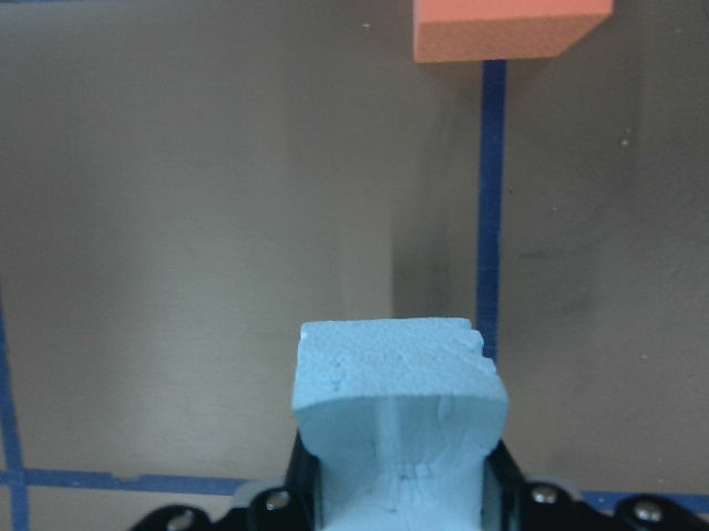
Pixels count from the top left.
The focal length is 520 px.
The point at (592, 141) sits 21.9 centimetres from the camera.
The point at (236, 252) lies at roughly 24.0 centimetres from the camera.
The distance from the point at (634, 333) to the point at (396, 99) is 14.9 centimetres.
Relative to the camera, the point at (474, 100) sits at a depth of 22.1 centimetres.
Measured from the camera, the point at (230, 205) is 23.7 centimetres away.
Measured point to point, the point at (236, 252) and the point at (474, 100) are 12.6 centimetres apart.
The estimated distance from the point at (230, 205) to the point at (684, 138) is 19.8 centimetres.
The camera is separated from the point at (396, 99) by 22.3 centimetres.
